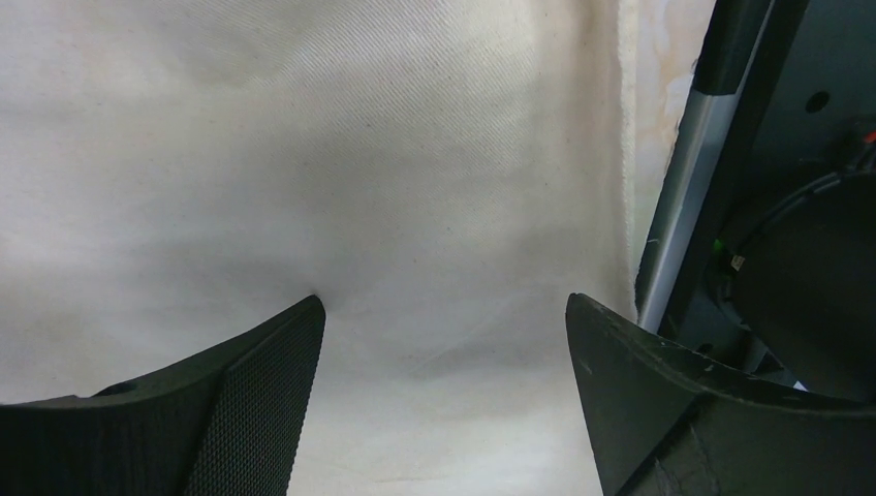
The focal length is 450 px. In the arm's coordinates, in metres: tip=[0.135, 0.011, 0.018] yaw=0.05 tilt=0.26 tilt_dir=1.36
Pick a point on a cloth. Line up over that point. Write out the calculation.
Cloth: pixel (363, 152)
Spot straight below the gripper: (443, 287)
Offset right in the image ~ -0.022 m
Offset up in the image ~ 0.051 m
Image right, in the arm's axes = (cos(yaw), sin(yaw)) = (cos(0.05), sin(0.05)) = (0.999, 0.050)
Image up, in the arm's axes = (-sin(yaw), cos(yaw)) = (-0.050, 0.999)
Move = offset right * image right + offset up * image up = -0.022 * (0.999, 0.050) + 0.051 * (-0.050, 0.999) = (-0.025, 0.050) m
New position = tip + move = (0.135, 0.011) + (-0.025, 0.050) = (0.110, 0.061) m
Length of the move = sqrt((-0.025)**2 + 0.050**2) = 0.056 m
Already lined up (within 0.02 m)? 0.056 >= 0.02, so no
